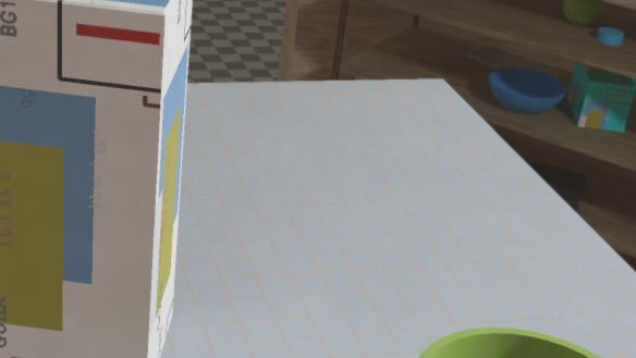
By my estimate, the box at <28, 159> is 0.364 meters from the camera.
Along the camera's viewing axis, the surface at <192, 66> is 2.873 meters out.
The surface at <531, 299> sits 0.516 meters from the camera.
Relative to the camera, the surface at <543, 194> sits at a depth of 0.616 meters.
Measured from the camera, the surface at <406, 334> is 0.478 meters away.
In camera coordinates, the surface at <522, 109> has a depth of 1.727 meters.
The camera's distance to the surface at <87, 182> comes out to 0.367 meters.
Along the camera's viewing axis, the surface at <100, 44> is 0.343 meters out.
